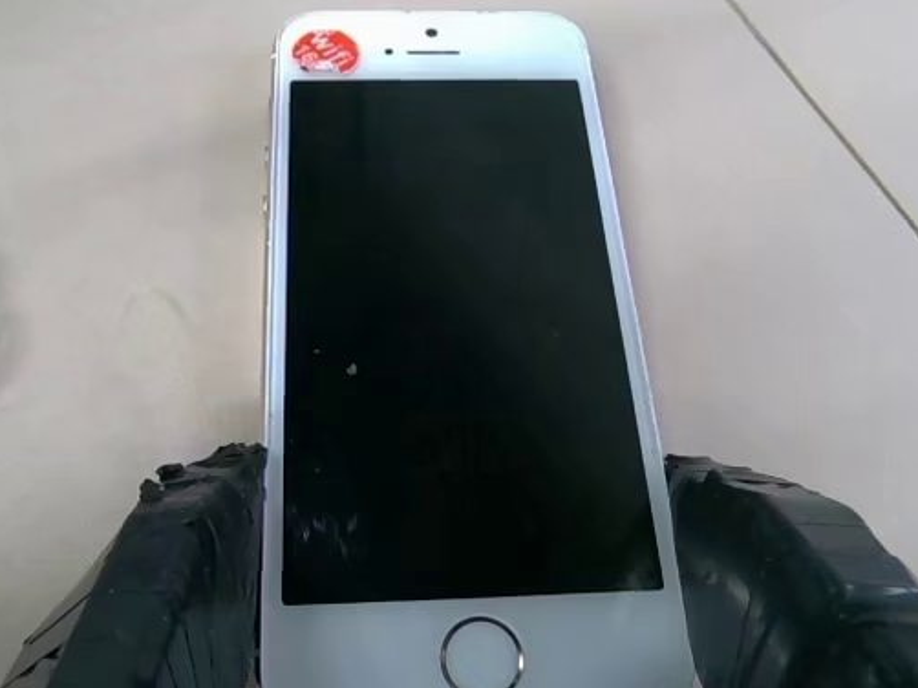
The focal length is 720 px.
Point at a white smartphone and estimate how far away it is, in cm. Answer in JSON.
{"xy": [470, 562], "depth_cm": 9.7}
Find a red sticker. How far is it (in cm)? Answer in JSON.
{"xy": [320, 50], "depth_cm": 12.8}
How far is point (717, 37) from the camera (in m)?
0.143
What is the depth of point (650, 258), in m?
0.125
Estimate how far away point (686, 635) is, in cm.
9.3
